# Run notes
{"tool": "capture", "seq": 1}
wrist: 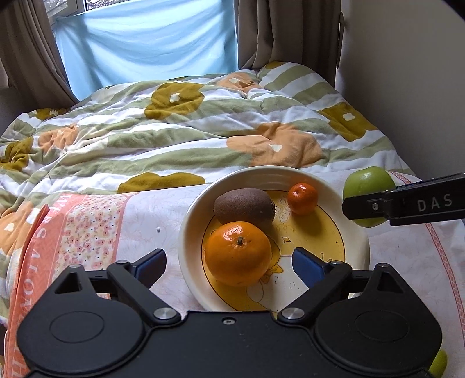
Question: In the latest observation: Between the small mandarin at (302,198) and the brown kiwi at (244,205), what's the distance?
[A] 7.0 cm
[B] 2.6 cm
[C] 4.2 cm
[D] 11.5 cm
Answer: [A]

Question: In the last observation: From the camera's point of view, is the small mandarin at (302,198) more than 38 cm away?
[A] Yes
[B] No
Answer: [B]

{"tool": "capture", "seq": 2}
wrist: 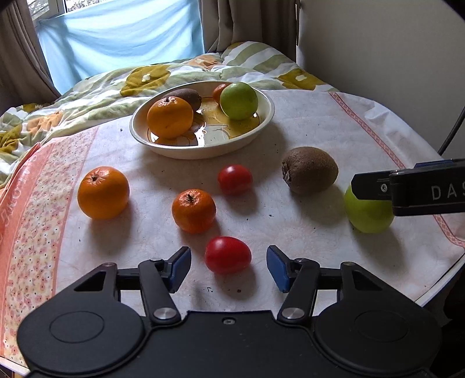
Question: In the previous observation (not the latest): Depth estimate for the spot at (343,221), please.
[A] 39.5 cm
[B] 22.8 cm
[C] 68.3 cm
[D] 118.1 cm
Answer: [B]

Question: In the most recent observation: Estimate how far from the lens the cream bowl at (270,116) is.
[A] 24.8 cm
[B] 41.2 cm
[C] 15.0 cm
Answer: [A]

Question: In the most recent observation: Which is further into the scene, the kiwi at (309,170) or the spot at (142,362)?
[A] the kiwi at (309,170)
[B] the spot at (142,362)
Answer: [A]

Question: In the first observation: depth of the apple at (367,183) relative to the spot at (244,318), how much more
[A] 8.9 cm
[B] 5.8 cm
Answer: [A]

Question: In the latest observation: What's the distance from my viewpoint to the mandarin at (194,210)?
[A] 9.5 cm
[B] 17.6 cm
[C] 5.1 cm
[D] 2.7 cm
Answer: [B]

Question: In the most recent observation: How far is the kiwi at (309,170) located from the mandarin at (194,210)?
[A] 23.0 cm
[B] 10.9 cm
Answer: [B]

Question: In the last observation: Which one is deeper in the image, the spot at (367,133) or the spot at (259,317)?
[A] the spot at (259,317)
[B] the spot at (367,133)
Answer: [B]

